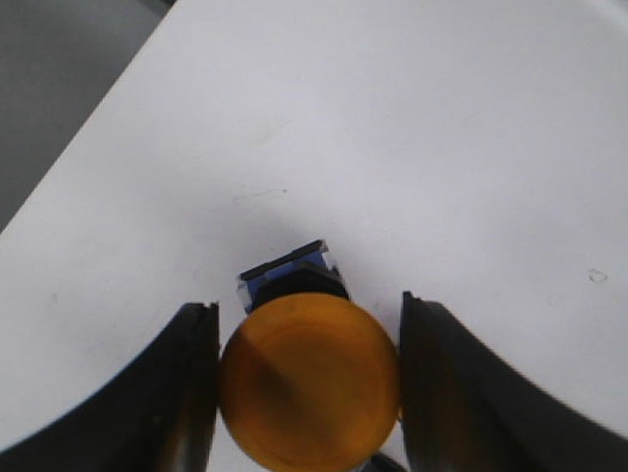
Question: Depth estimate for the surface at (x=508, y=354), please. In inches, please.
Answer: 10.8 inches.

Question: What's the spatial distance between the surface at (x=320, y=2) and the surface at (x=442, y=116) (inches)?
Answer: 3.0 inches.

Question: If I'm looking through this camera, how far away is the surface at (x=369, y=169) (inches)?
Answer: 10.5 inches.

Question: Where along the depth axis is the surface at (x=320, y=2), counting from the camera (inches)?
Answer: 10.4 inches.

